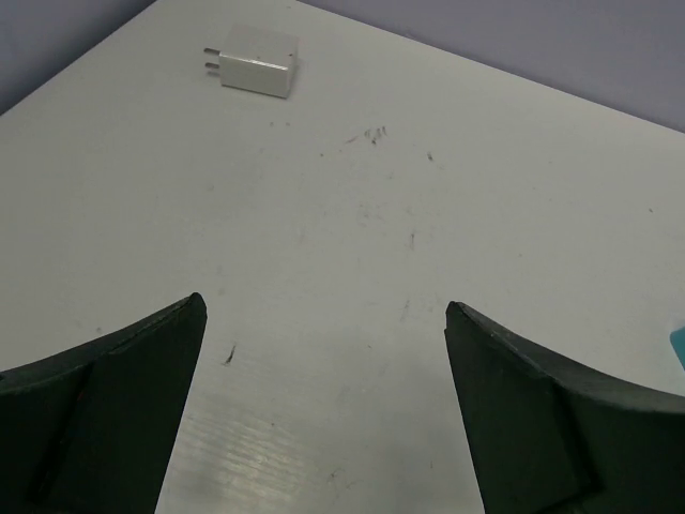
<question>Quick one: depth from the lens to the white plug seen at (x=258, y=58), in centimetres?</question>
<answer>33.3 cm.</answer>
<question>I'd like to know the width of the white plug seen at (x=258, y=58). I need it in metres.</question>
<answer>0.074 m.</answer>
